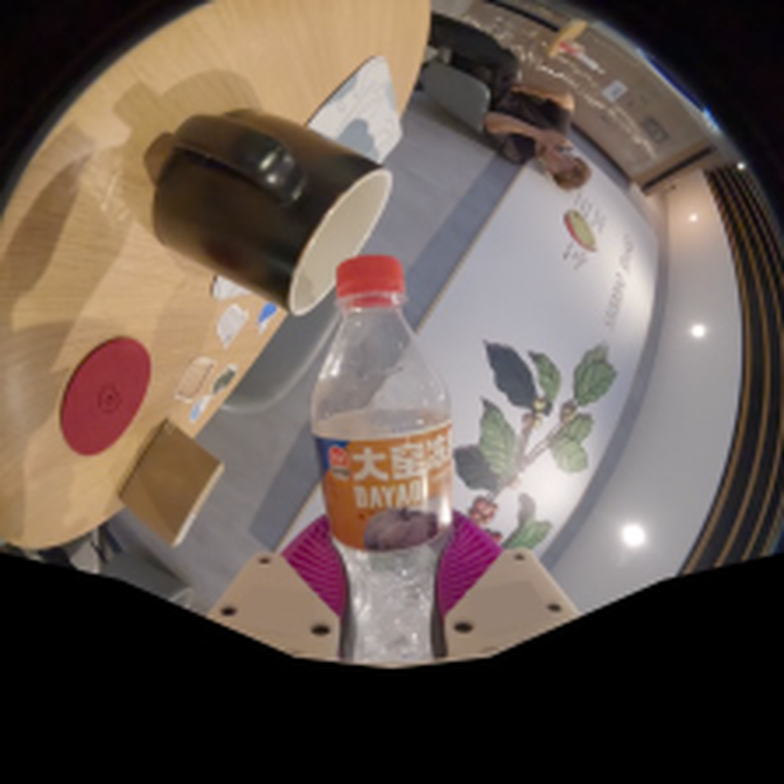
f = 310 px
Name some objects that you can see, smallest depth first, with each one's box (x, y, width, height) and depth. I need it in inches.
- black mug: [154, 112, 238, 203]; 3.7 in
- gray chair: [220, 294, 120, 119]; 40.0 in

